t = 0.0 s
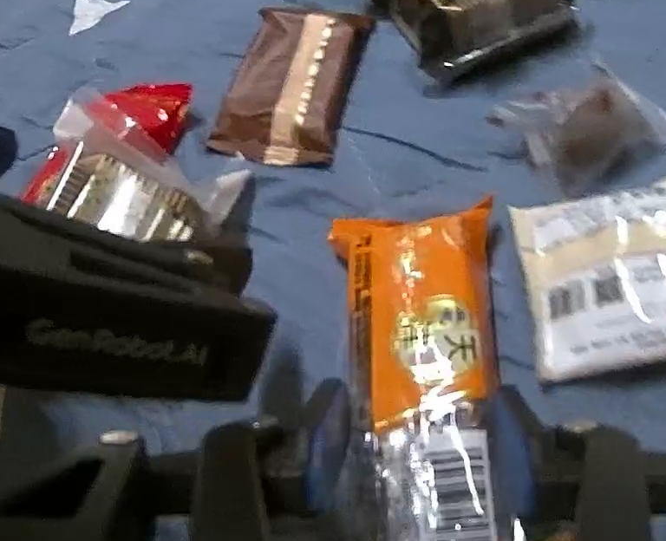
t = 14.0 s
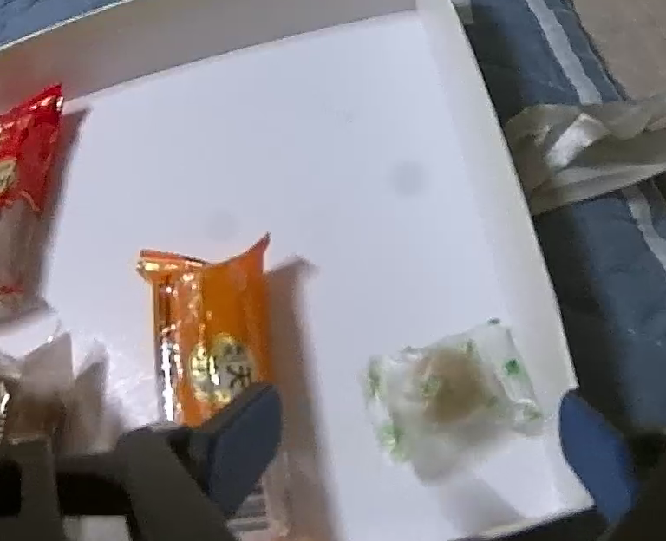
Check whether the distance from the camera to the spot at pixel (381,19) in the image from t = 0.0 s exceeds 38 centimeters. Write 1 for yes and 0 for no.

0

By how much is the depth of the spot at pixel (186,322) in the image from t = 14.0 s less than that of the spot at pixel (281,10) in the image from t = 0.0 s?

6.7 centimeters

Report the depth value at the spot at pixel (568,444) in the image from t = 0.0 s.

9.3 centimeters

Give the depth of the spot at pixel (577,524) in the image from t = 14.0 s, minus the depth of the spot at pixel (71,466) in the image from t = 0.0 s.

11.7 centimeters

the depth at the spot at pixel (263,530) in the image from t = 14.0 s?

19.8 centimeters

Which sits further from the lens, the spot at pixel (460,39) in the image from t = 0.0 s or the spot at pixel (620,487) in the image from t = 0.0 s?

The spot at pixel (460,39) in the image from t = 0.0 s

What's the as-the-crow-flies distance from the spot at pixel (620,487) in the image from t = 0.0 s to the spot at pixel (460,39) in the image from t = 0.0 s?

22.6 centimeters

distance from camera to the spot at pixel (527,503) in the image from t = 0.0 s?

9.0 centimeters

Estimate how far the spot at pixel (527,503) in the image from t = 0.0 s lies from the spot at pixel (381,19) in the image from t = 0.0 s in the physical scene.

26.3 centimeters

